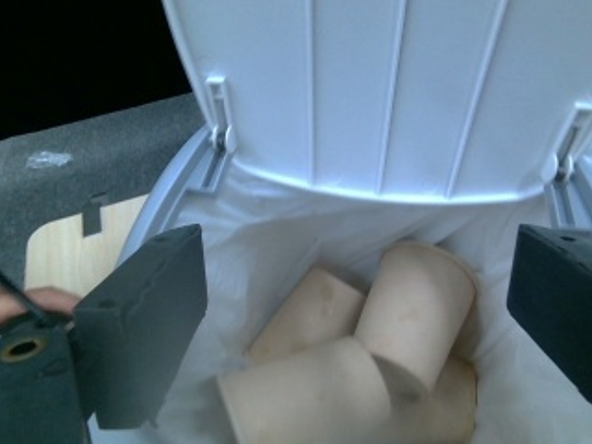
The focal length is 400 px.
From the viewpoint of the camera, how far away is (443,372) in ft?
0.894

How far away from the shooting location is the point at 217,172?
181 millimetres

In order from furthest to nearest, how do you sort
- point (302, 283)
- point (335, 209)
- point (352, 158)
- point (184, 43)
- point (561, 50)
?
1. point (302, 283)
2. point (335, 209)
3. point (352, 158)
4. point (184, 43)
5. point (561, 50)

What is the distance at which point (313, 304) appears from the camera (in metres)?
0.287

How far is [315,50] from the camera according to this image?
150mm

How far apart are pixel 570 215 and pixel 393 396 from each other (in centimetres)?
15.5

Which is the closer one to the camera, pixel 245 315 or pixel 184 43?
pixel 184 43

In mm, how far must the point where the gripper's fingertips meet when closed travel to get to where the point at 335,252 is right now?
177

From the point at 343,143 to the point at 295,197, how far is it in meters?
0.040

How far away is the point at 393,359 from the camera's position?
0.784 feet

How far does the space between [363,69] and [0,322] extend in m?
0.306

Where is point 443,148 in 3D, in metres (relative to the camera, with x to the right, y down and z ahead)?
(0.063, -0.031, 0.169)

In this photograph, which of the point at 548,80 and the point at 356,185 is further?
the point at 356,185

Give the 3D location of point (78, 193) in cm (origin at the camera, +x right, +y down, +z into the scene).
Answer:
(-72.9, -9.7, 139.4)

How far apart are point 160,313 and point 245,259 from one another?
161mm

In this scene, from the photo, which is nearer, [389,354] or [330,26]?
[330,26]

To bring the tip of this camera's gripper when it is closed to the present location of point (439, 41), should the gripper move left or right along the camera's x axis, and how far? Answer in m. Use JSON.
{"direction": "right", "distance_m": 0.035}

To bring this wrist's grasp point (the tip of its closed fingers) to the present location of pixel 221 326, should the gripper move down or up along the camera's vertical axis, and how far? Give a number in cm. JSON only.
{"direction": "down", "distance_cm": 5.1}

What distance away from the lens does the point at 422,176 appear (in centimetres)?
18.1

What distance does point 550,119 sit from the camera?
0.150m

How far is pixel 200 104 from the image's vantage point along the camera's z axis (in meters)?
0.174

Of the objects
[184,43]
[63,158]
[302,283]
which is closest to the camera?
[184,43]

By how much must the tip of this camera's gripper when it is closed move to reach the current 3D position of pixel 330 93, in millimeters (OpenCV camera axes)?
(-2, -58, 50)

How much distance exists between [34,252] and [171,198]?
0.382 metres

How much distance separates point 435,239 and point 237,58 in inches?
6.41

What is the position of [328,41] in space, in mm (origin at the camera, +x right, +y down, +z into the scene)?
(12, -66, 147)

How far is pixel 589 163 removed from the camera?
159mm
